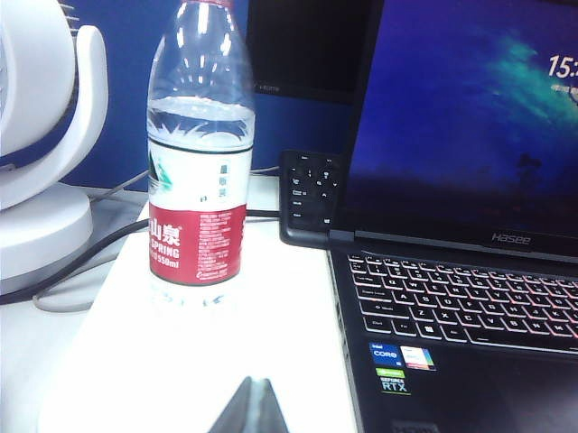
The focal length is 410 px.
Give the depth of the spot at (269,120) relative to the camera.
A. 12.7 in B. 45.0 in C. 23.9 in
C
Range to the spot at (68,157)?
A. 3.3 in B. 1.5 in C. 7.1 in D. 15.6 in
D
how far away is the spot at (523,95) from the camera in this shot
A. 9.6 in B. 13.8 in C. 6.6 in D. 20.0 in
B
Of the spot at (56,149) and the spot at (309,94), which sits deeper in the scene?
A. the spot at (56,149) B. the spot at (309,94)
B
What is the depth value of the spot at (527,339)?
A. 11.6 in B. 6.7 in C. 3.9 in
A
